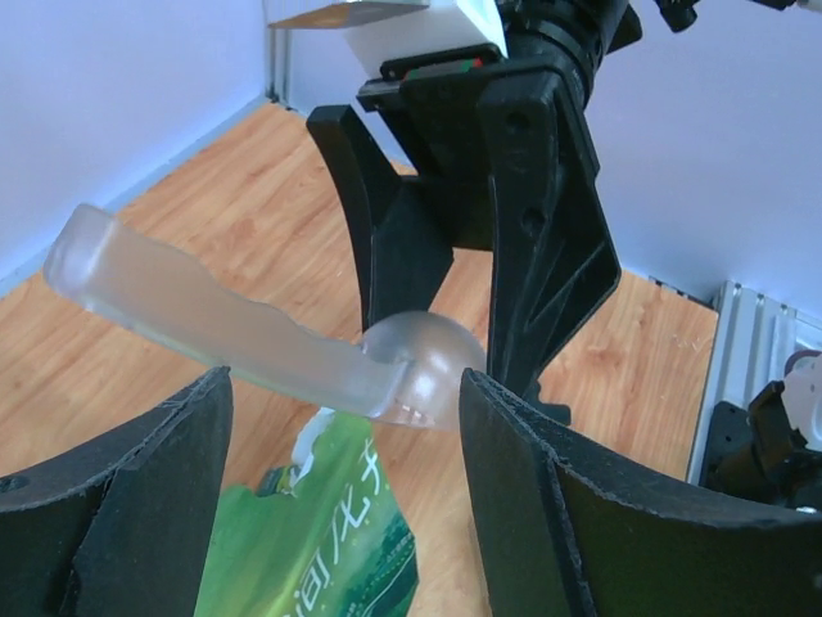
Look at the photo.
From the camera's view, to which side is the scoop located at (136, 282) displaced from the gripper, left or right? left
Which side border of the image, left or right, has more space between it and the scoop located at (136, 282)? right
